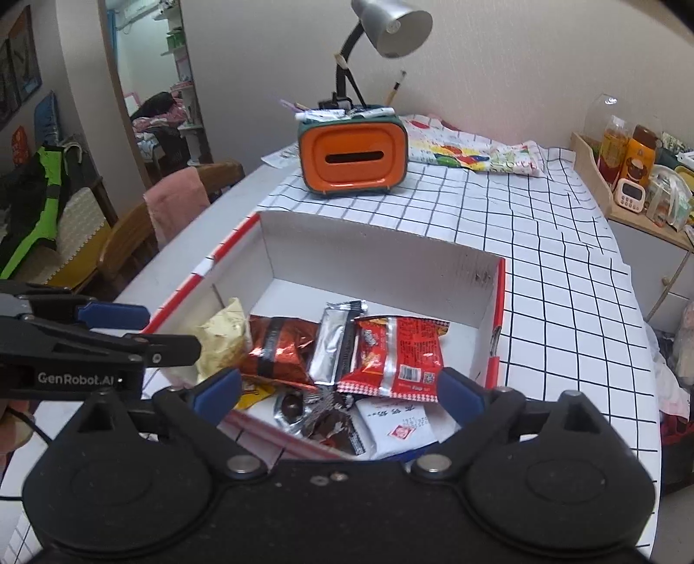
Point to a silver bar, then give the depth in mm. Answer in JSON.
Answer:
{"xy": [334, 343], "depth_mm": 331}

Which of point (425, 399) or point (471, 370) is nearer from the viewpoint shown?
point (425, 399)

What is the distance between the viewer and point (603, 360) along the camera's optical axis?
0.300m

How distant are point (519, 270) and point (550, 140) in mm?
585

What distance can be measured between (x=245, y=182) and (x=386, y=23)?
45.7 cm

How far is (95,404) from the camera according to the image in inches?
2.67

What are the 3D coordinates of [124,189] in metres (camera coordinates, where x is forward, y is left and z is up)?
(1.672, 1.410, 0.683)

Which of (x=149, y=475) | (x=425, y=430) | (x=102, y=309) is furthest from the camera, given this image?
(x=425, y=430)

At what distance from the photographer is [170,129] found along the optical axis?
2.677 metres

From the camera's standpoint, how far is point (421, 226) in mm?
506

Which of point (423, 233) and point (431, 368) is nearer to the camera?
point (431, 368)

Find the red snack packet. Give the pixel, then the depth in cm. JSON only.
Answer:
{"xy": [395, 356], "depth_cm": 28.4}

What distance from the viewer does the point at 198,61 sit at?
866mm

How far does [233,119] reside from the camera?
1011mm

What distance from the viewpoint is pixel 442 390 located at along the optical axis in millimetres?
120

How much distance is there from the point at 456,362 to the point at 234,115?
1114mm

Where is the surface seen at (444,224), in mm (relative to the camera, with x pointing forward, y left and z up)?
(508, -171, 117)

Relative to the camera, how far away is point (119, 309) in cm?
18.6

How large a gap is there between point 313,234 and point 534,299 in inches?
11.88
